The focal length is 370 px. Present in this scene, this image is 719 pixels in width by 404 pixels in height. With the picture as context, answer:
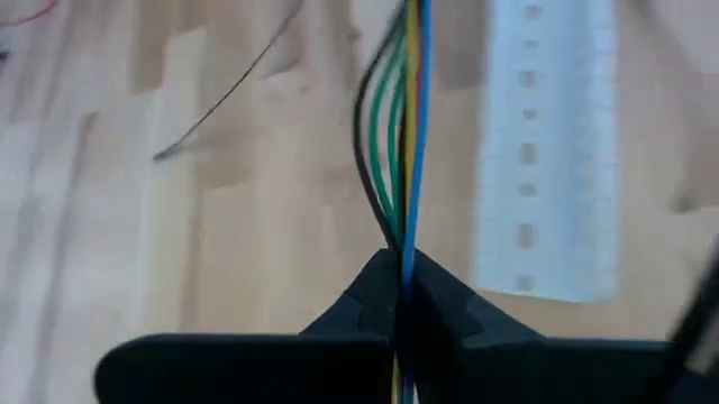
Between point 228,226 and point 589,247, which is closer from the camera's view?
point 589,247

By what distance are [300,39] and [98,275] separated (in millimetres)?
219

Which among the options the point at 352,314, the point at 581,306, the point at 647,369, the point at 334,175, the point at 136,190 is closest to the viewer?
the point at 647,369

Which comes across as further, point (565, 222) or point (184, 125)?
point (184, 125)

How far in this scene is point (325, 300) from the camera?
201 mm

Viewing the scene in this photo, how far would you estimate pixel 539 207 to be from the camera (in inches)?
7.31

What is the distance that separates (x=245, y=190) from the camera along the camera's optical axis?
238mm

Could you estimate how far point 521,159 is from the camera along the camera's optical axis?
0.642 feet

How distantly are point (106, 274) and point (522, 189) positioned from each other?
10.72 inches

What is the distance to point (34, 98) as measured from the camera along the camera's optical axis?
0.33 m

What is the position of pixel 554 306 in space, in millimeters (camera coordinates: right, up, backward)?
(91, -48, -170)

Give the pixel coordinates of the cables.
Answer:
[397,166]

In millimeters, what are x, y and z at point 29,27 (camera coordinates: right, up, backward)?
(-340, 182, -369)

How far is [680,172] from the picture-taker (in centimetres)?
17.4

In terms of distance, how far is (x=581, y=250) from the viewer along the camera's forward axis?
17.5 cm

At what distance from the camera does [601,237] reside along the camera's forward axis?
0.17 m

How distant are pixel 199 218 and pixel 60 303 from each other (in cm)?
11.9

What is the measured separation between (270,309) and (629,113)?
8.73 inches
